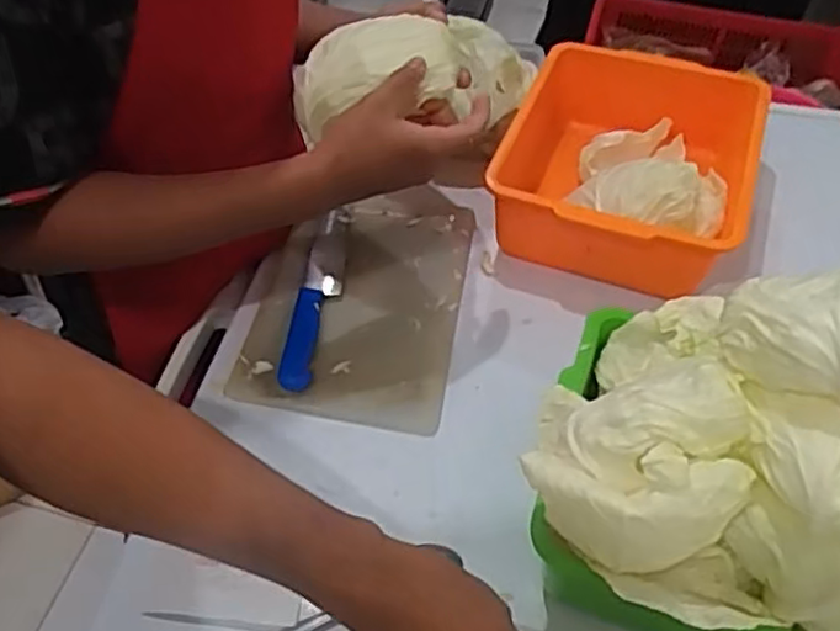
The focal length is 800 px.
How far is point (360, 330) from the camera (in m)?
0.79
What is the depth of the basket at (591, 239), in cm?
85.0
